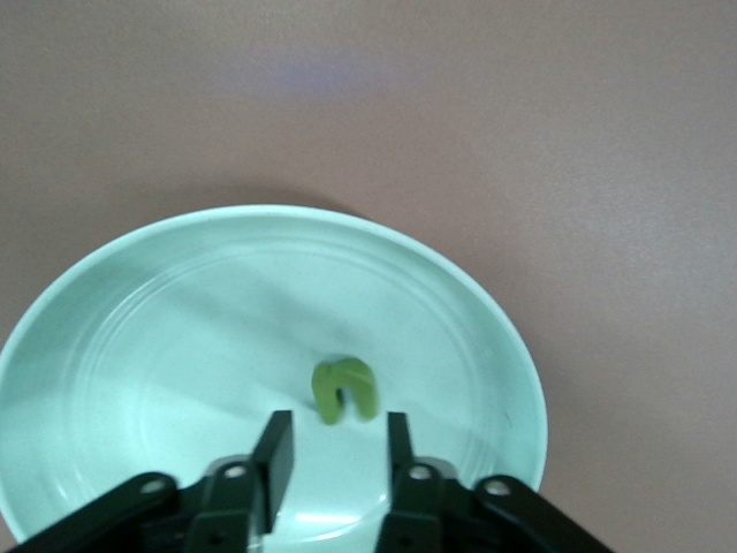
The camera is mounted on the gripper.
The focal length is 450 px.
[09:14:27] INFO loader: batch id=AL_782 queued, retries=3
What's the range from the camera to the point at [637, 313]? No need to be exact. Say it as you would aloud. One hundred eighty-three millimetres.
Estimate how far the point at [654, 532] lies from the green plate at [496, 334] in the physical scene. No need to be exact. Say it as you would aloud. One hundred sixty-three millimetres.
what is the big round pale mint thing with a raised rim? it's a plate.
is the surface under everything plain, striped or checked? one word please plain
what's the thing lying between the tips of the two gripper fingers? a small curved green piece
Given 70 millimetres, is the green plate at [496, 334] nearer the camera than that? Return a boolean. False
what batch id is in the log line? the batch id is AL_782.
